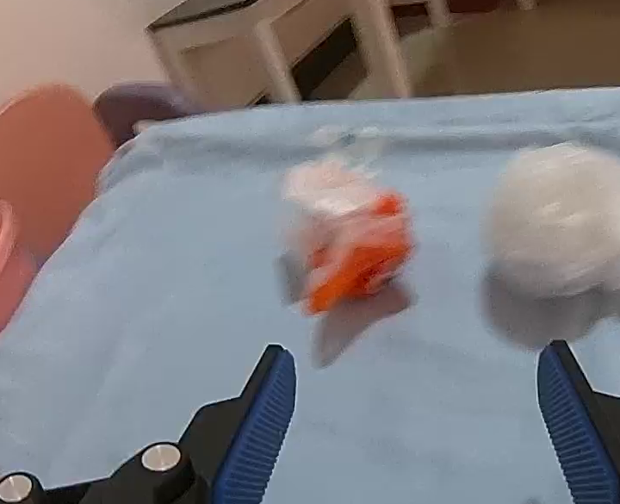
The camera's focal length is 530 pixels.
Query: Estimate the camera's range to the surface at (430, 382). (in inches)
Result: I'd estimate 7.4 inches.
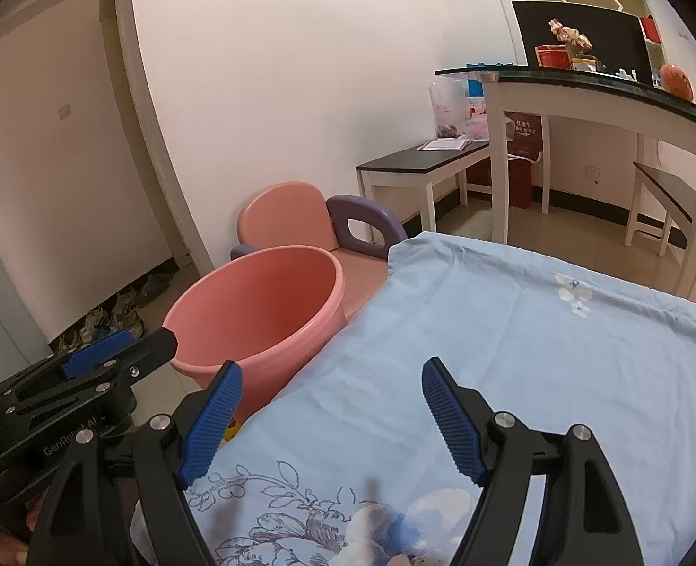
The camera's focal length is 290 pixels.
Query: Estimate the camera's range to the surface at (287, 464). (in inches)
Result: I'd estimate 6.5 inches.
